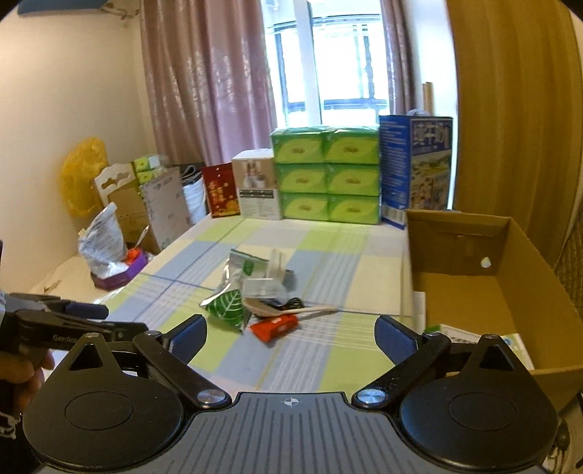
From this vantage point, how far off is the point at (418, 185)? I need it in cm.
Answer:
59.0 centimetres
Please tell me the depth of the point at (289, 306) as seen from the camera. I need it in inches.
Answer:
17.5 inches
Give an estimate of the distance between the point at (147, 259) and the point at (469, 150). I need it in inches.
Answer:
53.2 inches
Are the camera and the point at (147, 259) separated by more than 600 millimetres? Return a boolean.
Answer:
true
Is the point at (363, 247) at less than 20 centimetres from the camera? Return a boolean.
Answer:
false
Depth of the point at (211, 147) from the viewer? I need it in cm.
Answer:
163.8 centimetres
